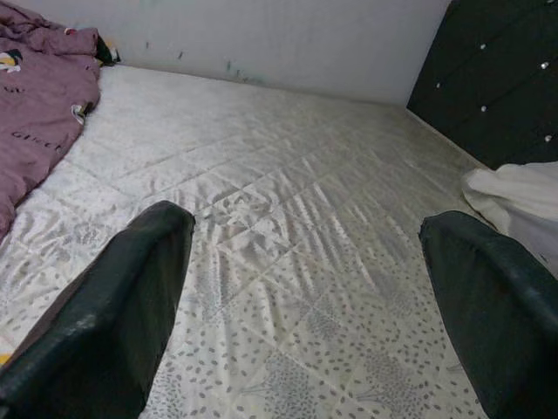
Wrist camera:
What's the z-distance of point <204, 376> from the camera?
[A] 82.2cm
[B] 43.3cm
B
What is the distance between the camera and point <222, 193>?
[A] 42.8cm
[B] 137.3cm
[C] 76.7cm
[D] 23.9cm
C
I need the actual distance from point <530, 182> to point <261, 330>, not the on-screen one.
[A] 51.3cm
[B] 33.3cm
[C] 79.0cm
[D] 121.7cm
C
Estimate how far from the lens point <493, 202> is.
[A] 34.9cm
[B] 21.5cm
[C] 56.4cm
[D] 91.3cm
D
What depth does the camera see point <422, 162> at?
[A] 118.4cm
[B] 201.7cm
A
What's the spatial distance between point <493, 202> and point <11, 185>?
[A] 105.5cm
[B] 155.5cm
A
So which is further, point <261, 330> or point <530, 182>?
[A] point <261, 330>
[B] point <530, 182>
B
